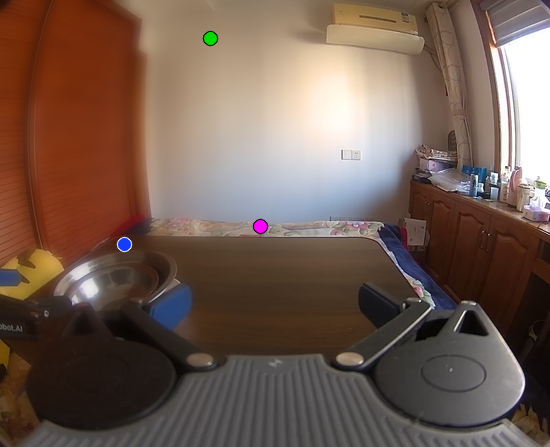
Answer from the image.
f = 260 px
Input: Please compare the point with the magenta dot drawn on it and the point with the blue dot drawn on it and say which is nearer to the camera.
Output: The point with the blue dot drawn on it.
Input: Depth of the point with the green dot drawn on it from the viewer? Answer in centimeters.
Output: 188 cm.
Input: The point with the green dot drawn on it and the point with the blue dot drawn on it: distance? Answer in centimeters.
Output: 230 cm.
